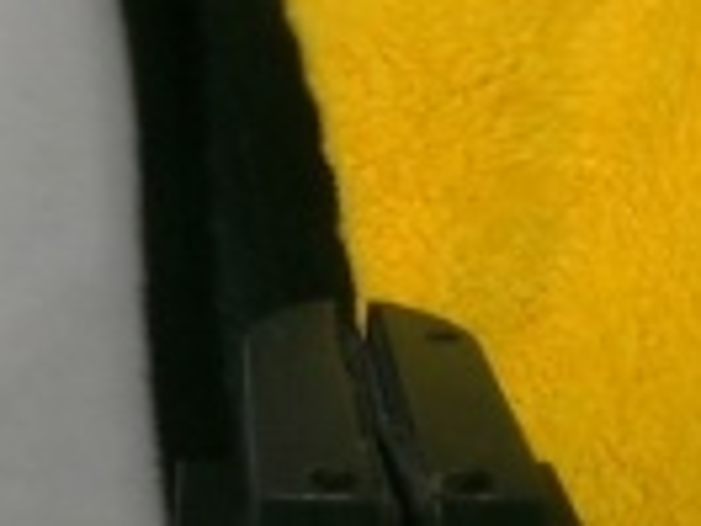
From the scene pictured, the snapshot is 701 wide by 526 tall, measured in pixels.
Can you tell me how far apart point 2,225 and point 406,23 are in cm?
6.3

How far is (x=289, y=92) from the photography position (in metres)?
0.158

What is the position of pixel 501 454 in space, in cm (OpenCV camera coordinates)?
(1.0, 1.3, 8.2)

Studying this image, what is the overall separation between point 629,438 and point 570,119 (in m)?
0.048

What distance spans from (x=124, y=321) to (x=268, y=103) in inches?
1.38

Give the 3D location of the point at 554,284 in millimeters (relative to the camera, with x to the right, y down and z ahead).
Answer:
(25, 3, 148)

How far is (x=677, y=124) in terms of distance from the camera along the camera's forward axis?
16.5 cm

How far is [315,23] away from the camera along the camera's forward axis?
0.165m

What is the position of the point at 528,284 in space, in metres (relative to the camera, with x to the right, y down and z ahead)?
(0.022, 0.003, 0.147)

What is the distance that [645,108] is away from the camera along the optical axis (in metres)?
0.165

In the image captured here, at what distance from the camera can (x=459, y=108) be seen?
0.161 meters

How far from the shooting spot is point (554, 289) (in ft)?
0.482

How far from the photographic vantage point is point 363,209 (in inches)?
5.77

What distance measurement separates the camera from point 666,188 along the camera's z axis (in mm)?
160

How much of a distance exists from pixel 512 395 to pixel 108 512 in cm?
5.0

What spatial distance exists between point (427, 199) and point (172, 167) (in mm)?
35

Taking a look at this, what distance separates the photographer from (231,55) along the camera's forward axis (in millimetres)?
162

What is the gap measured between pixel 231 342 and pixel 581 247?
0.049 meters
